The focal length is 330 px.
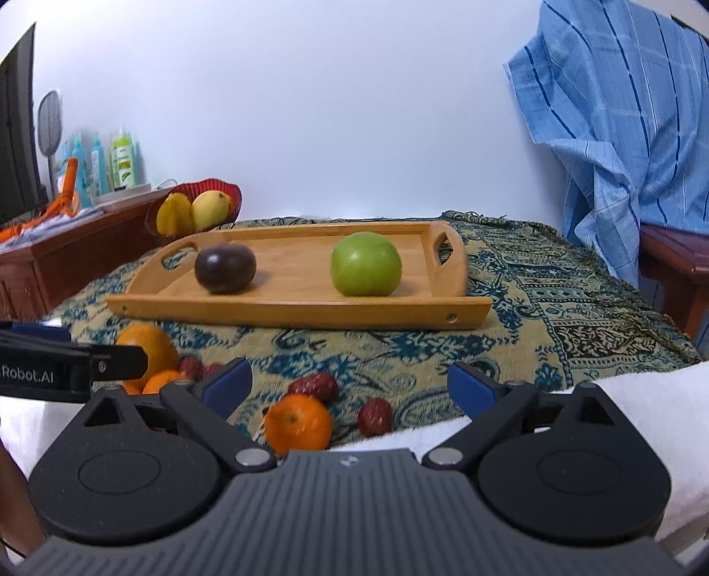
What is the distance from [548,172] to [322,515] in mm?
859

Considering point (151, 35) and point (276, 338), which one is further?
point (151, 35)

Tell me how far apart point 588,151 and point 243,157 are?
2.627ft

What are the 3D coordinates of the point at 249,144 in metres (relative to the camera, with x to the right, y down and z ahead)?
(-0.265, -0.361, 0.779)

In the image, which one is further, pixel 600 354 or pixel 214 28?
pixel 214 28

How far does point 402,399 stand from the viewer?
0.195 metres

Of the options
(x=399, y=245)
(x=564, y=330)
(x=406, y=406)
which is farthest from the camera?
(x=399, y=245)

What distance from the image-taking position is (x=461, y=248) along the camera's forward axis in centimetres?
31.1

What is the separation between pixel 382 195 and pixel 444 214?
16.9cm

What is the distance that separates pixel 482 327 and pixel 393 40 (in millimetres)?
713

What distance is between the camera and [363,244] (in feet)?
0.880

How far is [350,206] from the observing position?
0.798 meters

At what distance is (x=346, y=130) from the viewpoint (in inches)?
28.82

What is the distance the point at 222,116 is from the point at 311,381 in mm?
823

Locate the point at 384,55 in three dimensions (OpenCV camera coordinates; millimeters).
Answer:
(77, -537, 644)

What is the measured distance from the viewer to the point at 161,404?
7.6 cm

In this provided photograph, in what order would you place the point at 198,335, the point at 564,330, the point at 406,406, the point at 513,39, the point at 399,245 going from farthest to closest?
1. the point at 513,39
2. the point at 399,245
3. the point at 198,335
4. the point at 564,330
5. the point at 406,406

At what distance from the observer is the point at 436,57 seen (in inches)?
24.61

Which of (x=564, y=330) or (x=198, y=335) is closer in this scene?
(x=564, y=330)

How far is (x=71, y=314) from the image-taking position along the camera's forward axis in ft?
1.099

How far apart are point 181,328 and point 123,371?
144 millimetres

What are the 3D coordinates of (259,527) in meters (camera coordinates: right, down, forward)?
(-0.014, 0.037, 0.038)

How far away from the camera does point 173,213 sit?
0.551 m
